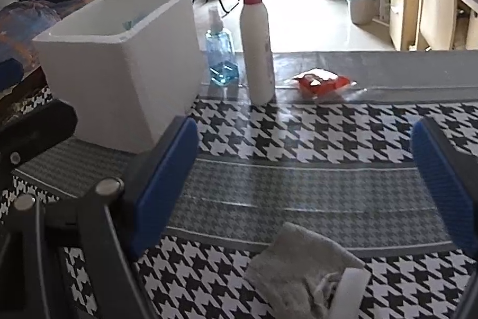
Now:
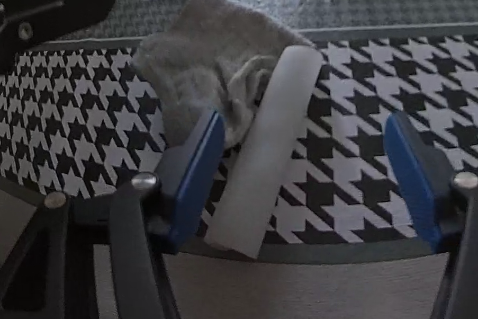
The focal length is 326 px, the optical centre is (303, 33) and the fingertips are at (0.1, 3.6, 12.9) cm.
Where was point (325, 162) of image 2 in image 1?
out of view
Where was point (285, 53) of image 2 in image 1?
[346, 272]
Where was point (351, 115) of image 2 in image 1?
[385, 307]
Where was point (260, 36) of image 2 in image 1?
[329, 258]
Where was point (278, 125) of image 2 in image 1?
[343, 317]
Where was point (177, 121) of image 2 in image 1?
out of view
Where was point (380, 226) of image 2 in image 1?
out of view
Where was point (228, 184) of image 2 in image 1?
out of view
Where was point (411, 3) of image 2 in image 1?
[429, 225]
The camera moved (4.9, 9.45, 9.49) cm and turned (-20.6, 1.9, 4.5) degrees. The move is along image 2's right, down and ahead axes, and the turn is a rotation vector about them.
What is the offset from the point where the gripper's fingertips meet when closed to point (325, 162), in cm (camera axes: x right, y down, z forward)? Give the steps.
Match in image 1: out of view, so can't triangulate
Estimated depth ≈ 14.1 cm
Right of the camera ≈ 1.0 cm
Down from the camera ≈ 5.9 cm
Offset = (right, down, depth) - fingertips = (1.0, 5.9, 14.1) - (0.1, 3.6, 12.9) = (0.9, 2.3, 1.2) cm
Would the fingertips close on that exact spot? no
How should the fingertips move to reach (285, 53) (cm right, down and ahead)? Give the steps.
Match in image 1: (346, 272)
Lens distortion: too large to triangulate
Estimated depth ≈ 17.3 cm
Right of the camera = (x - centre x) × depth / focal length = (285 - 303) × 17.3 / 326 = -1.0 cm
Down from the camera = (y - centre y) × depth / focal length = (53 - 33) × 17.3 / 326 = 1.1 cm
Offset = (right, down, depth) - fingertips = (-1.0, 1.1, 17.3) - (0.1, 3.6, 12.9) = (-1.1, -2.5, 4.4) cm
Would the fingertips close on that exact spot? no
